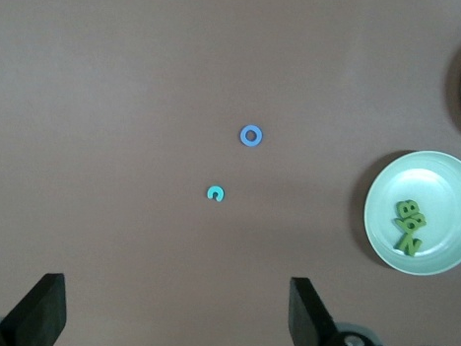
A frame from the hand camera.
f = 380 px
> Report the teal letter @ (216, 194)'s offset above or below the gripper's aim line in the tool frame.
Down: 1.7 in.
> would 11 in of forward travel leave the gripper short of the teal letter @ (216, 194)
Yes.
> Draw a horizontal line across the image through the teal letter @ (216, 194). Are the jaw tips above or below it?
Below.
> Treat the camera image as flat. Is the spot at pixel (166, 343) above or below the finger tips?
Below.
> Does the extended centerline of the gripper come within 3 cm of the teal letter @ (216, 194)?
No.
